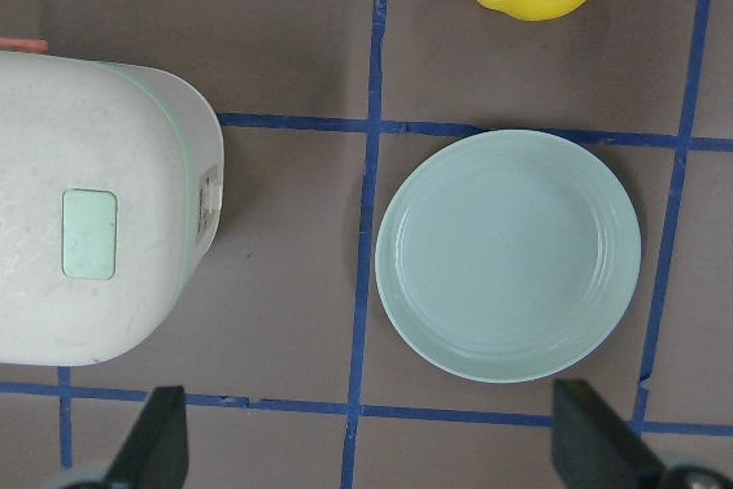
Grasp planning: width of the green button? Answer in a sentence. I'd say 2.6 cm.
How far is the green button from where the picture was taken? Answer in a sentence. It's about 29.2 cm away.
How long is the green button from one end to the other? Tell me briefly. around 4.4 cm
